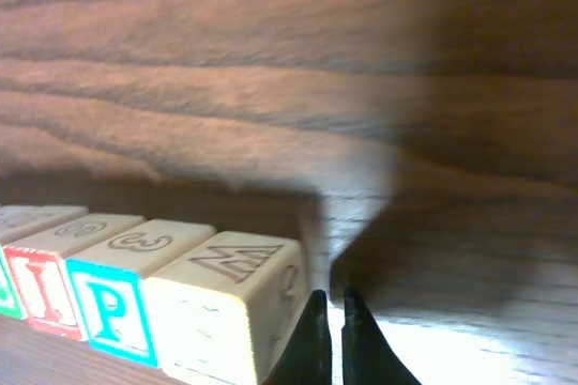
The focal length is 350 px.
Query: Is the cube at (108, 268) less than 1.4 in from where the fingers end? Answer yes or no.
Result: No.
